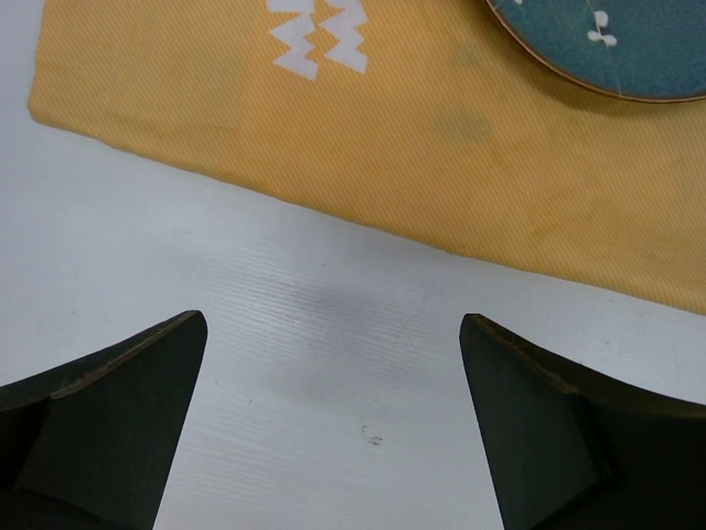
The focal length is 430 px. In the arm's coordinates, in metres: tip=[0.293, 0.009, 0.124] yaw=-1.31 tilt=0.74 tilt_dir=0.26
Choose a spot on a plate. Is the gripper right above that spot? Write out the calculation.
Plate: pixel (618, 44)
Going straight down, the gripper lands at: (339, 275)
Offset right in the image ≈ 0.140 m
Offset up in the image ≈ 0.123 m
Image right, in the arm's axes = (cos(yaw), sin(yaw)) = (cos(-1.31), sin(-1.31)) = (0.258, -0.966)
Image up, in the arm's axes = (-sin(yaw), cos(yaw)) = (0.966, 0.258)
Move = offset right × image right + offset up × image up = 0.140 × (0.258, -0.966) + 0.123 × (0.966, 0.258) = (0.155, -0.104) m
Goal = tip + move = (0.293, 0.009) + (0.155, -0.104) = (0.448, -0.095) m
Length of the move = √(0.155² + (-0.104)²) = 0.187 m
Lined up (within 0.02 m)? 0.187 ≥ 0.02, so no
